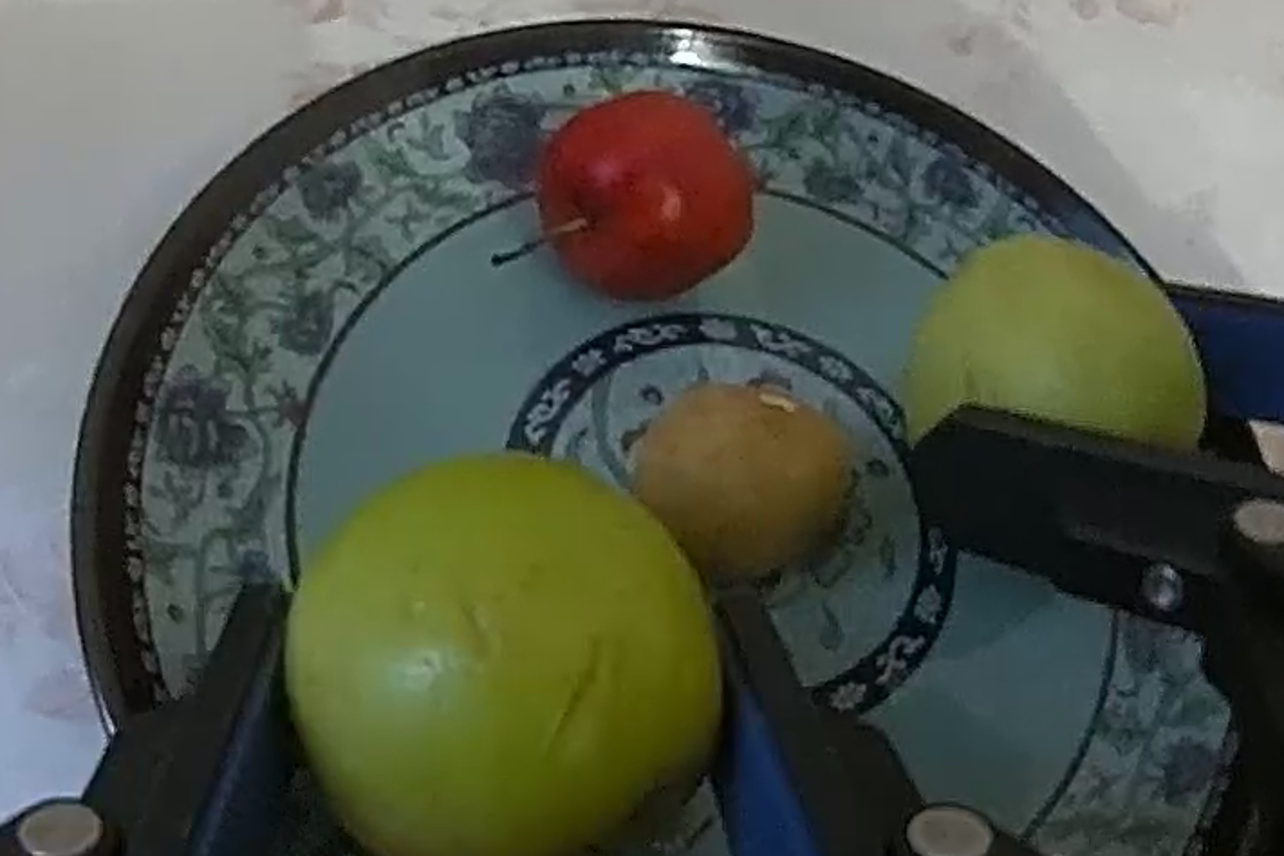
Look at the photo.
Taking the blue-patterned plate at (333, 322) as the fixed target, in which direction, right or left, must the small brown fruit at (743, 470) travel within the frame?
Left
Quick one: the red apple at (643, 185) wider than 2 in? Return a boolean.
False
Moving the blue-patterned plate at (333, 322) horizontally to reach the red apple at (643, 185): right or left?
Right
Is the width of the bright green apple at (502, 640) small enough for fingers that open to 1 in? Return a boolean.
False
To be at the blue-patterned plate at (333, 322), must the bright green apple at (502, 640) go farther from the camera or closer to it?
Farther
quick one: does the bright green apple at (502, 640) move right or left to get to the small brown fruit at (743, 470)?
Right
